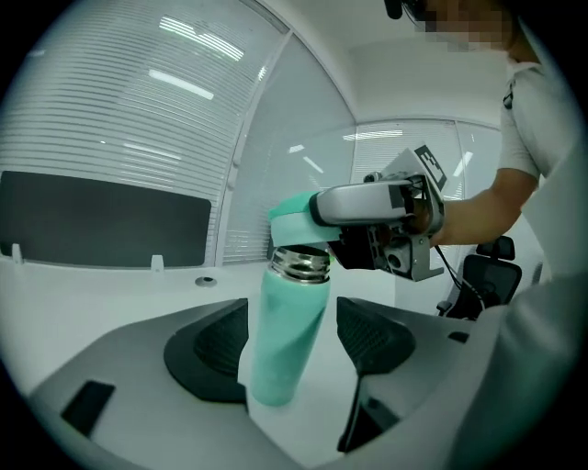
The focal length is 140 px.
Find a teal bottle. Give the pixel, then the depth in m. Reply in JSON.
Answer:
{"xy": [285, 341], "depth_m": 0.096}

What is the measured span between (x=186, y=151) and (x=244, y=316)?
1.823 ft

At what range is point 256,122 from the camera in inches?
20.88

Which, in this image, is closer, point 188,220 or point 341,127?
point 188,220

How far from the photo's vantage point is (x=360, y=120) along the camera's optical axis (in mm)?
1348

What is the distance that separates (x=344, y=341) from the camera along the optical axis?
0.074 meters

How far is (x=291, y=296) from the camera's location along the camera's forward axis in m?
0.093

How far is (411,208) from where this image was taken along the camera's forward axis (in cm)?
10.9

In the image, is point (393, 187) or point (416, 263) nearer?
point (393, 187)

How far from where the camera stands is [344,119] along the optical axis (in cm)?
115.7

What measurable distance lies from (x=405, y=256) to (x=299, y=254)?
0.364 ft

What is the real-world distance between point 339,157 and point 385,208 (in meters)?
1.371

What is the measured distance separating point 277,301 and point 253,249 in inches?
23.64

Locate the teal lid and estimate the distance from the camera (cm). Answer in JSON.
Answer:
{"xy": [292, 220], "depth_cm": 9.7}

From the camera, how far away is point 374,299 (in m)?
0.462

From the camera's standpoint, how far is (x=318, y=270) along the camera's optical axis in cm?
9.9

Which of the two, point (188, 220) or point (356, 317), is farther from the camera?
point (188, 220)

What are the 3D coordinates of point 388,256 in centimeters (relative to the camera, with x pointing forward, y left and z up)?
(13.8, -10.8, -2.5)

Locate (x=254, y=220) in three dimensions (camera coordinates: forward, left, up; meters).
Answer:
(0.642, 0.183, 0.064)
